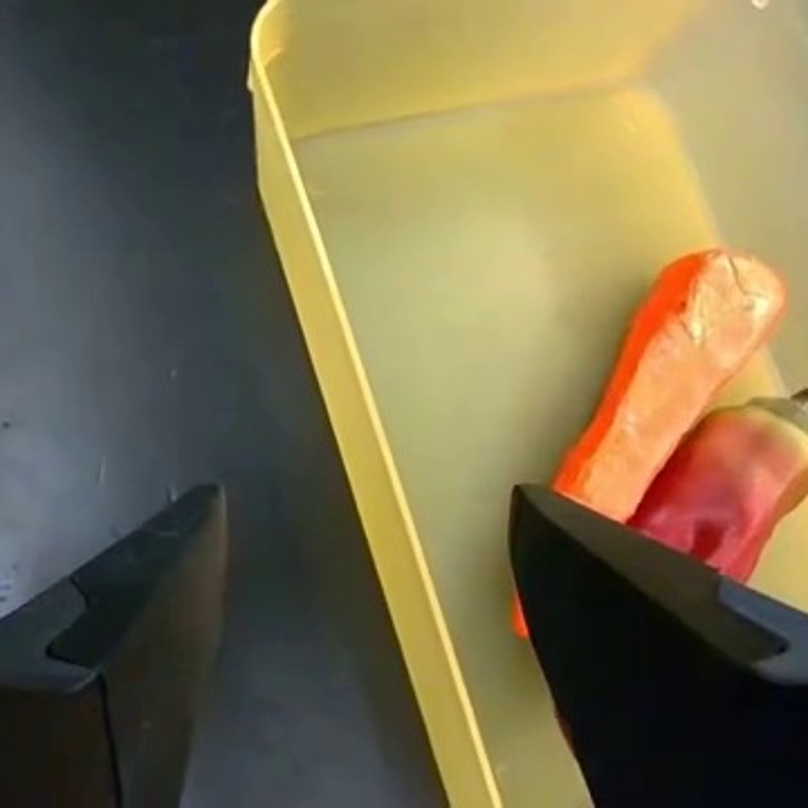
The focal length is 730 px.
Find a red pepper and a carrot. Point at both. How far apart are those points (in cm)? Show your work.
Red pepper: pixel (726, 485), depth: about 22.0 cm
Carrot: pixel (658, 369), depth: about 22.8 cm
Gap across the image: about 4.0 cm
Depth gap = 22.8 - 22.0 = 0.8 cm
Distance = sqrt(gap across the image^2 + depth gap^2) = sqrt(4.0^2 + 0.8^2) = 4.1 cm
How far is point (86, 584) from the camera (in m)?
0.072
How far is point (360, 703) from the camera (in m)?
0.220
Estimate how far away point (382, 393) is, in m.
0.241
